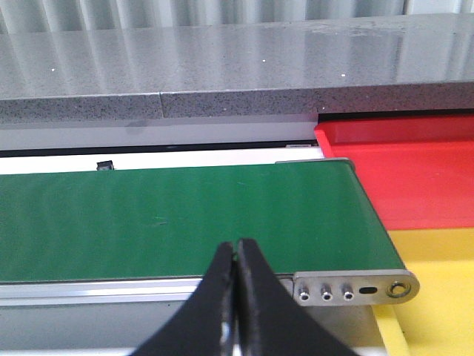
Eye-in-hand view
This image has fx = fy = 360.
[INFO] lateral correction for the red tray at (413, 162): Right.
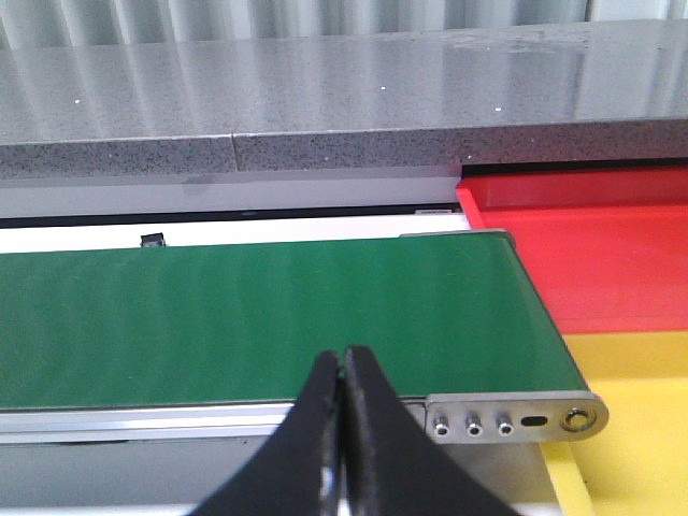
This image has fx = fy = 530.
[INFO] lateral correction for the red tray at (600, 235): Right.
